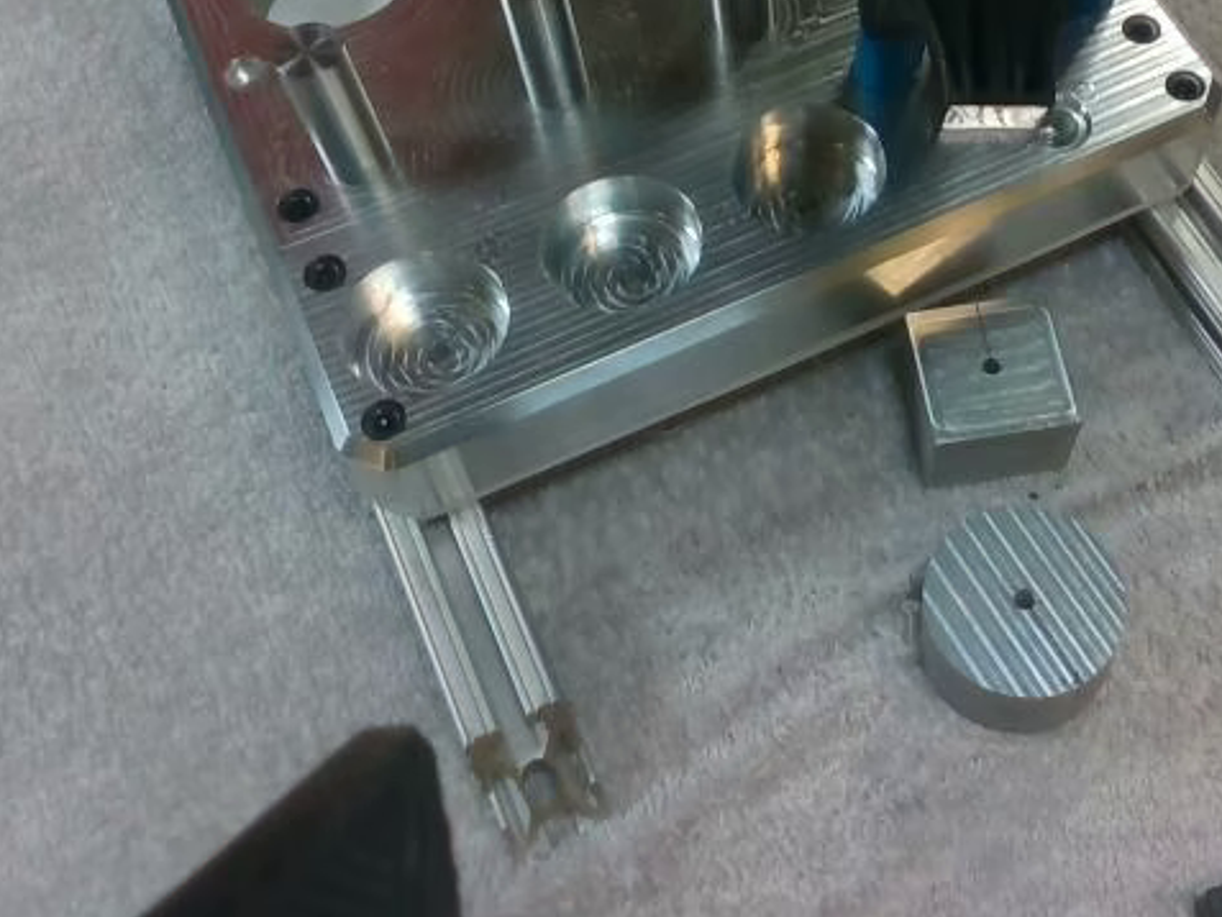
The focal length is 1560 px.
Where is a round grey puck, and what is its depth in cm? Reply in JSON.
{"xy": [1020, 587], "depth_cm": 37.8}
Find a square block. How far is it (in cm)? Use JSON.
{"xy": [992, 395], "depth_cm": 40.4}
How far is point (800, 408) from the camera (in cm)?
43.4
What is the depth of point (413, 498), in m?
0.38
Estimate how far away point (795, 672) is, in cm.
39.7
